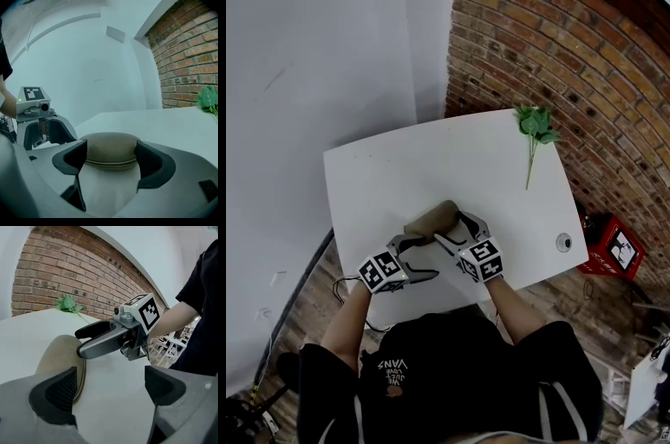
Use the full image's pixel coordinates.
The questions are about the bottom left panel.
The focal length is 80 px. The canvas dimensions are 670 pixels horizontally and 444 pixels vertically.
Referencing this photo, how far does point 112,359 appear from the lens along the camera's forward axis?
0.776ft

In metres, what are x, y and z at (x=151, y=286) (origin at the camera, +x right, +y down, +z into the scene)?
(0.745, -0.853, 1.116)

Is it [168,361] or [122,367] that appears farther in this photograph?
[168,361]

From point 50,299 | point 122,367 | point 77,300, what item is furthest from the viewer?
point 77,300

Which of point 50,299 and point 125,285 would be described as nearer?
point 50,299

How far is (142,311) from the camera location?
134mm

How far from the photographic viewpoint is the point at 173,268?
947mm

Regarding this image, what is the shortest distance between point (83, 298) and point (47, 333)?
0.54 meters

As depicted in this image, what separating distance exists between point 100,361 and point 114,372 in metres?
0.05

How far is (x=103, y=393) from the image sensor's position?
133mm

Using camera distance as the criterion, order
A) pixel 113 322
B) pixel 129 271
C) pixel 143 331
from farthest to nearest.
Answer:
pixel 129 271 → pixel 113 322 → pixel 143 331

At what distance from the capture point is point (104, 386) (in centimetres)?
14.7

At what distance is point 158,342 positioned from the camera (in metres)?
2.24

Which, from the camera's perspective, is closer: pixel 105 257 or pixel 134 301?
pixel 134 301

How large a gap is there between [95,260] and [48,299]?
0.52 meters

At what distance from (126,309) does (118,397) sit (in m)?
0.19

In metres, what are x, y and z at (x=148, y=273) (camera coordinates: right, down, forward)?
(0.484, -0.767, 0.731)

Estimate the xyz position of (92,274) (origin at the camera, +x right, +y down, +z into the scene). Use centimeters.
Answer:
(-15.6, -53.5, 56.7)

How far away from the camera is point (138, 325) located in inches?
5.39

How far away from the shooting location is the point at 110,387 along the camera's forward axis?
14.9 cm

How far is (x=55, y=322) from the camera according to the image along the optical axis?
310mm

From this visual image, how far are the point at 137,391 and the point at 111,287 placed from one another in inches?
34.33

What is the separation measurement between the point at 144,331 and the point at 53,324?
340 millimetres
